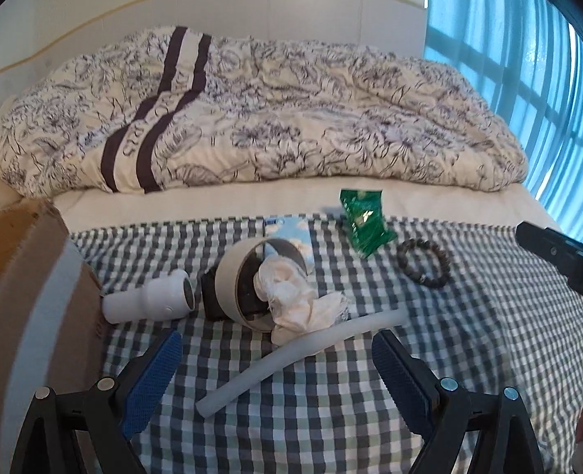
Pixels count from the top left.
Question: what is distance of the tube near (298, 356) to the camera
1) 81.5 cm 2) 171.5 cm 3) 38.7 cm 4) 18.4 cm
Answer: 4) 18.4 cm

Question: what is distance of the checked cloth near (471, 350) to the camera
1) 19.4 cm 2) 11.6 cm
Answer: 1) 19.4 cm

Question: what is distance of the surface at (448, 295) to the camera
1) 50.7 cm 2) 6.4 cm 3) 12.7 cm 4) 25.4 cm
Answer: 4) 25.4 cm

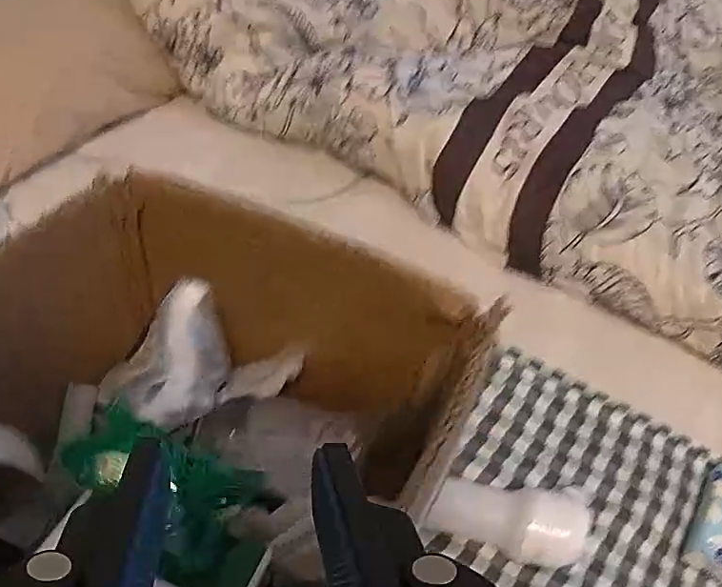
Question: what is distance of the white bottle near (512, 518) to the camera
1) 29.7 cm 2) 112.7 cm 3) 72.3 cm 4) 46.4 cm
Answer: 1) 29.7 cm

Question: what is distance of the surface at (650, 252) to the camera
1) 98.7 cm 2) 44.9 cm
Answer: 2) 44.9 cm

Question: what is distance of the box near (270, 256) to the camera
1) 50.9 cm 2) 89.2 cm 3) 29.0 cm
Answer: 3) 29.0 cm

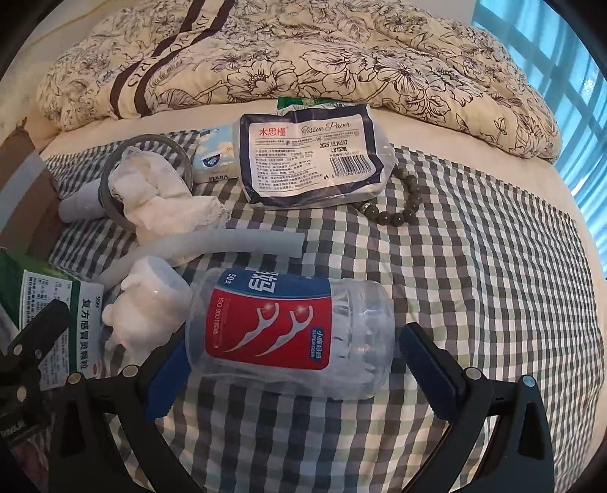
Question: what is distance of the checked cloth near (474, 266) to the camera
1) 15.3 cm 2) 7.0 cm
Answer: 1) 15.3 cm

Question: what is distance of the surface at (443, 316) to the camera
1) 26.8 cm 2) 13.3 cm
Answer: 2) 13.3 cm

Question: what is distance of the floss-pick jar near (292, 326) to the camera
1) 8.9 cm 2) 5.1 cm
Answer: 1) 8.9 cm

